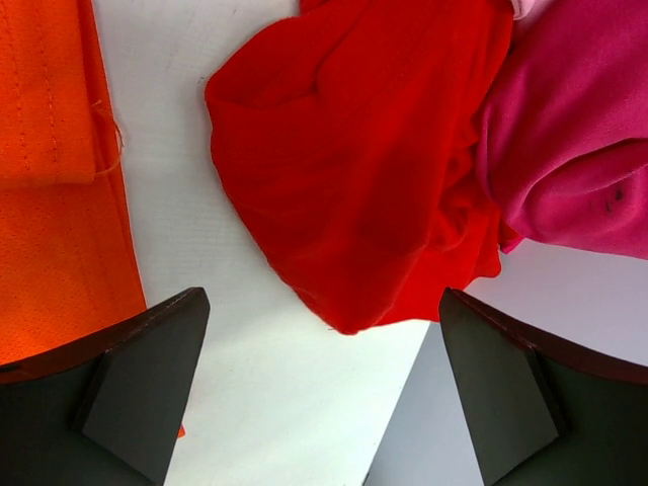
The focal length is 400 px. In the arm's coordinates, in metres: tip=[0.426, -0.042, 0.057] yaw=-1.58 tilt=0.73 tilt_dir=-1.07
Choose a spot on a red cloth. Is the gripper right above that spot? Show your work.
Red cloth: at (345, 136)
Spot straight below the gripper: (259, 247)
Error right in the picture: about 0.021 m
Error up in the picture: about 0.054 m
Picture right, in the arm's axes = (cos(yaw), sin(yaw)) = (cos(-1.58), sin(-1.58)) = (-0.009, -1.000)
Picture up, in the arm's axes = (-sin(yaw), cos(yaw)) = (1.000, -0.009)
Move = error right * picture right + error up * picture up = 0.021 * (-0.009, -1.000) + 0.054 * (1.000, -0.009) = (0.054, -0.021) m
Goal = tip + move = (0.426, -0.042) + (0.054, -0.021) = (0.480, -0.063) m
Length of the move = sqrt(0.054^2 + (-0.021)^2) = 0.058 m
Lined up (within 0.02 m)? 0.058 >= 0.02, so no
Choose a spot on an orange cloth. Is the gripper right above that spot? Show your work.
Orange cloth: at (68, 267)
Spot straight below the gripper: (259, 247)
Error right in the picture: about -0.072 m
Error up in the picture: about 0.016 m (as if seen from straight overhead; perspective puts the point's pixel below the landing spot)
Picture right, in the arm's axes = (cos(yaw), sin(yaw)) = (cos(-1.58), sin(-1.58)) = (-0.009, -1.000)
Picture up, in the arm's axes = (-sin(yaw), cos(yaw)) = (1.000, -0.009)
Move = error right * picture right + error up * picture up = -0.072 * (-0.009, -1.000) + 0.016 * (1.000, -0.009) = (0.017, 0.072) m
Goal = tip + move = (0.426, -0.042) + (0.017, 0.072) = (0.443, 0.030) m
Length of the move = sqrt(0.017^2 + 0.072^2) = 0.074 m
Lined up (within 0.02 m)? 0.074 >= 0.02, so no
